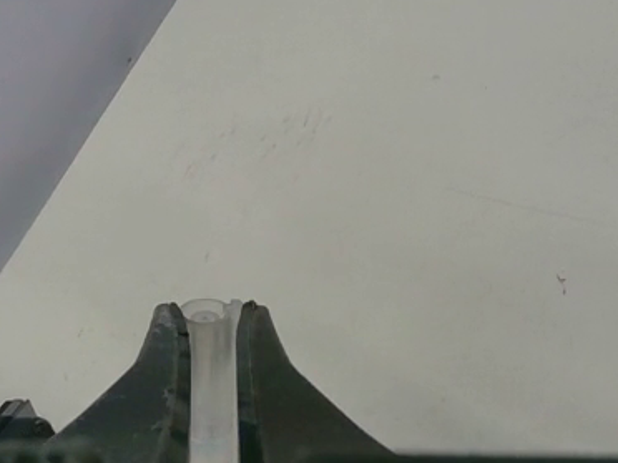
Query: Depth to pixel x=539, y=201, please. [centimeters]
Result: 41.1 centimeters
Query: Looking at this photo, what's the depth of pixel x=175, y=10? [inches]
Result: 28.7 inches
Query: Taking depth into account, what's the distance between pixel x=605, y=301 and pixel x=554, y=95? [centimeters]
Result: 13.7 centimeters
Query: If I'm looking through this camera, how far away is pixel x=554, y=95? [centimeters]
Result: 44.1 centimeters
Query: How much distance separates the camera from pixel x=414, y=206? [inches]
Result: 17.8 inches
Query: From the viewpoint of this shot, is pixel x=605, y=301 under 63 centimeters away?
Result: yes
